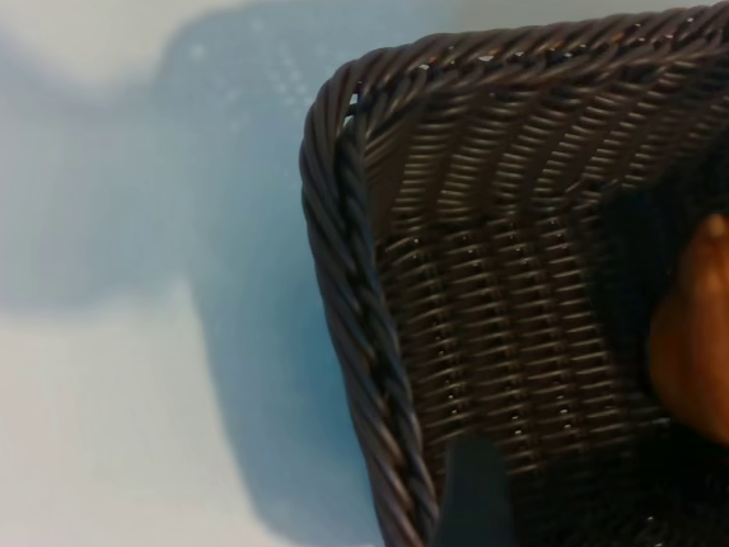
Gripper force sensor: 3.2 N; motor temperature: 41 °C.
1. Find the distance between the spot at pixel (490, 389) and the camera. (Unit: millimeters)
311 mm.
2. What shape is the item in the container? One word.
Rounded
3. Depth estimate for the spot at pixel (690, 372), please. (Unit: millimeters)
301 mm.
4. Work out how far the orange at (722, 353) is from the camera's viewpoint. (Unit: millimeters)
285 mm.
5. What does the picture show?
A dark brown woven basket on a pale surface, with a shiny orange-brown object partly visible inside it.
6. Pick the nearer of the spot at pixel (585, 46) and the spot at pixel (252, 196).
The spot at pixel (585, 46).
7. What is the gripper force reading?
3.2 N
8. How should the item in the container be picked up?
Gently, with a light grip.
